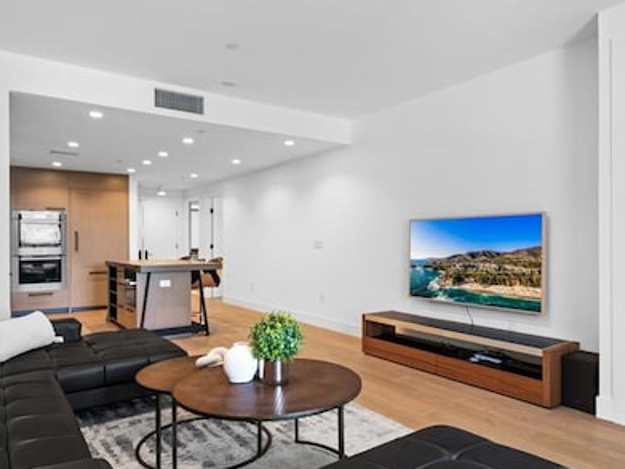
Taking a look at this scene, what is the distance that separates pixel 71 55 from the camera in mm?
4063

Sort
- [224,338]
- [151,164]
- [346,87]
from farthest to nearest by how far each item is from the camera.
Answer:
[151,164], [224,338], [346,87]

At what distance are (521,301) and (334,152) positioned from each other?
339cm

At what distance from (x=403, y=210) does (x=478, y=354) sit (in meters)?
1.92

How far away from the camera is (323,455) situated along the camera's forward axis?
2.69m

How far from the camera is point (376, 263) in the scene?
19.1 ft

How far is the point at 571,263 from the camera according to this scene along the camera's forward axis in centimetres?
382

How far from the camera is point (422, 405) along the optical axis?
3501mm

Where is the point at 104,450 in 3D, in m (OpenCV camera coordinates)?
(-1.21, 1.26, 2.74)

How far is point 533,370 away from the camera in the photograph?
3.67 meters

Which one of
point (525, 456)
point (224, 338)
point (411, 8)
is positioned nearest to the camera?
point (525, 456)

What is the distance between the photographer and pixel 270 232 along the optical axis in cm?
798

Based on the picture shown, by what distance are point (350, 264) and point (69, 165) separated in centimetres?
493

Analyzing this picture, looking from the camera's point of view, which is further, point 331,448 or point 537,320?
point 537,320

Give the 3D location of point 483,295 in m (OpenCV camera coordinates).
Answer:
(1.61, 0.58, 4.40)

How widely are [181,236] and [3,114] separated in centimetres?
769

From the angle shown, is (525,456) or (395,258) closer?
(525,456)

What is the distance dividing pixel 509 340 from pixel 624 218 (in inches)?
50.3

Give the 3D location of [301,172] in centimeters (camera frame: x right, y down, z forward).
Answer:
(-16, -94, 726)

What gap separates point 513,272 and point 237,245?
578 cm

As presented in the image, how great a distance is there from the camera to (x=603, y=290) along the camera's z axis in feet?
10.6

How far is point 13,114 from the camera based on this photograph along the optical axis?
4753 mm

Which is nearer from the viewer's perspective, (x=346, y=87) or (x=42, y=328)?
(x=42, y=328)
